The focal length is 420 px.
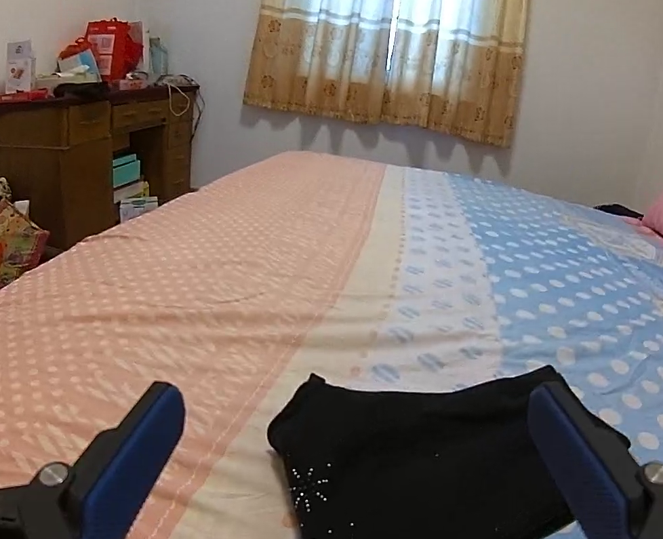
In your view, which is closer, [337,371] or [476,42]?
[337,371]

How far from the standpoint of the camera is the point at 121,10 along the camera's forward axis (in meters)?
2.026

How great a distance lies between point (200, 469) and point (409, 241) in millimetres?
603

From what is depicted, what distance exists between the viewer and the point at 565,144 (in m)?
2.078

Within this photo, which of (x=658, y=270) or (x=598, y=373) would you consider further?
(x=658, y=270)

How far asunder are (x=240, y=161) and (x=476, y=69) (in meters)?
1.520

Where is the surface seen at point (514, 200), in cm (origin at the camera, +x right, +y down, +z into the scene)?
(63.3, -24.0, 132.5)

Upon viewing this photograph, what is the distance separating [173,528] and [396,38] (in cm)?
236.1

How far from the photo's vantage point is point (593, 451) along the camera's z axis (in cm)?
7.0

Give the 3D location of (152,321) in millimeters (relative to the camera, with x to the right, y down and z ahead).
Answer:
(-195, 57, 421)

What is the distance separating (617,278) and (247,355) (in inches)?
31.09

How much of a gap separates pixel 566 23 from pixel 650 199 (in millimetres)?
1156

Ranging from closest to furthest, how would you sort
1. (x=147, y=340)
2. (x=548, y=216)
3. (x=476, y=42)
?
(x=147, y=340) → (x=548, y=216) → (x=476, y=42)

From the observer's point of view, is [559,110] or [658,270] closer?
[658,270]

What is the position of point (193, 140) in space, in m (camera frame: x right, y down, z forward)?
(-0.907, -0.835, 2.515)

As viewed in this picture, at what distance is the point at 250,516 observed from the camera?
0.240 meters

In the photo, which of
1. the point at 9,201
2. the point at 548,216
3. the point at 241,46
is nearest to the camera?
the point at 548,216

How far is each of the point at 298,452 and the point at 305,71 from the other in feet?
7.557

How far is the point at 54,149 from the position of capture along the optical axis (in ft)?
4.631

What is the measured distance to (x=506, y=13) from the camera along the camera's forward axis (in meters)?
1.836

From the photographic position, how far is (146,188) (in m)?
2.171

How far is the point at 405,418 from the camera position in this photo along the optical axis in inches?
12.05

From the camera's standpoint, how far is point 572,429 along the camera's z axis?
0.080 metres
